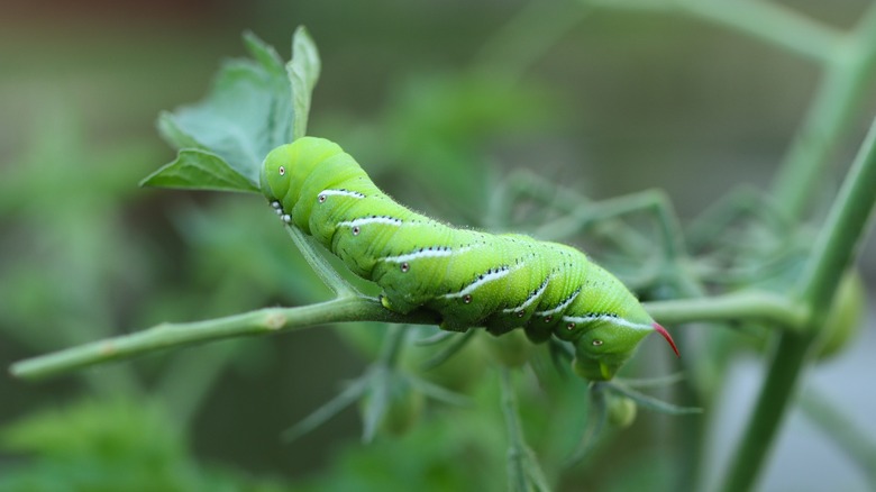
Please determine how far apart the spot at pixel 327,165 and the green leaf at 237,115 are. (Unit: mm) Reply in plain English.
Answer:
The distance of the spot at pixel 327,165 from the green leaf at 237,115 is about 30 millimetres.
Kindly provide the distance between the green stem at 364,315 and the spot at pixel 422,256. (Unit: mm) Reply in plain English.
Answer:
From the green stem at 364,315 to the spot at pixel 422,256 it is 15 millimetres.
Where along the depth axis is the green leaf at 237,115, counting from the camera? (Unit: mm) Reply in plain English.
Answer:
The camera is separated from the green leaf at 237,115 by 255 millimetres.
